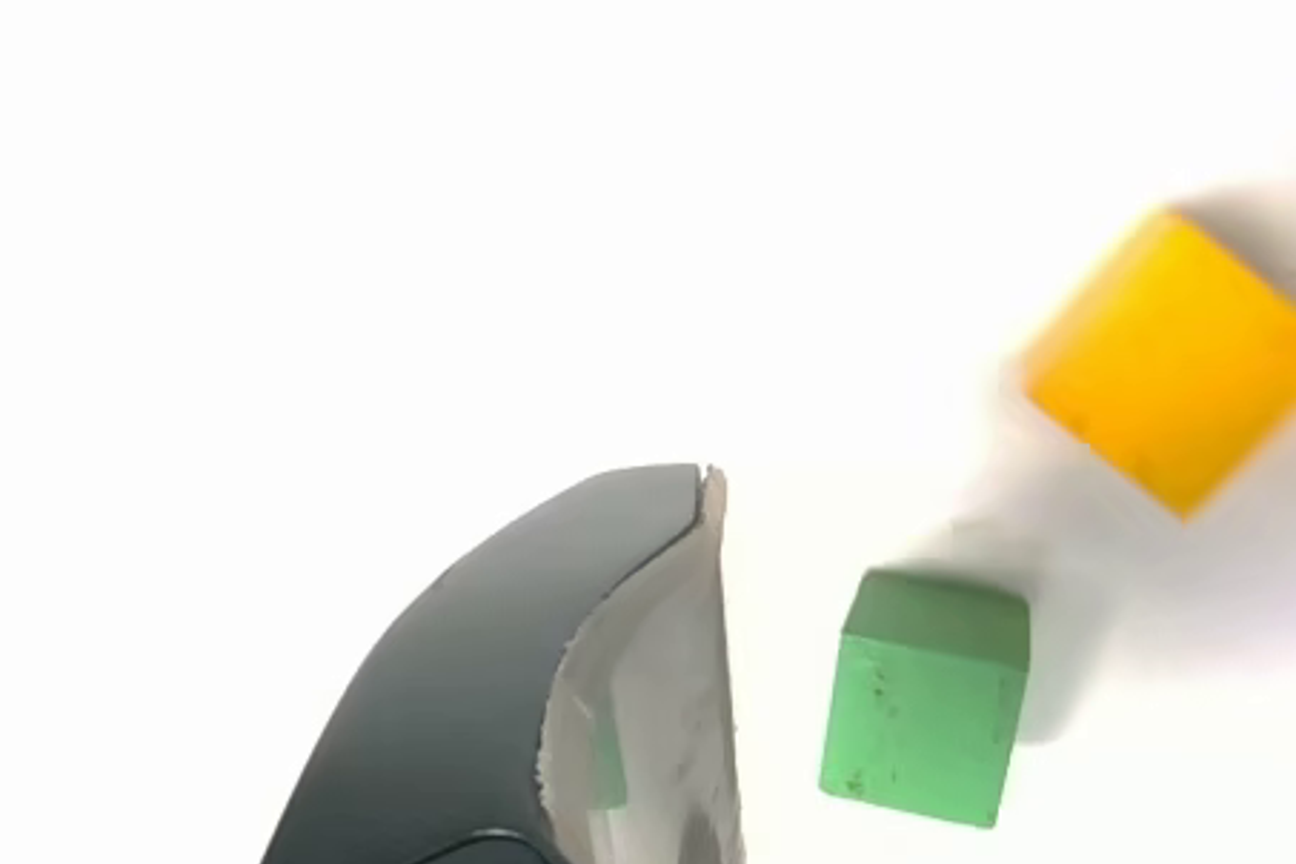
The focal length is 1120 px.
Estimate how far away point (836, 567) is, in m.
0.271
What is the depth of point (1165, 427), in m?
0.206
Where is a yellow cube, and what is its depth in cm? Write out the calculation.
Location: (1177, 361)
Edges: (1101, 459), (1253, 270)
Size in the image = sqrt((1253 - 1101)^2 + (459 - 270)^2) = 243 px
Physical size ≈ 4.2 cm
Distance from the camera = focal length * physical size / size in the image = 1120 * 4.2 / 243 = 19.4 cm
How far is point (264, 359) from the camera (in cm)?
29.0
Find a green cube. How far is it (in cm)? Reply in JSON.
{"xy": [922, 696], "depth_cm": 23.9}
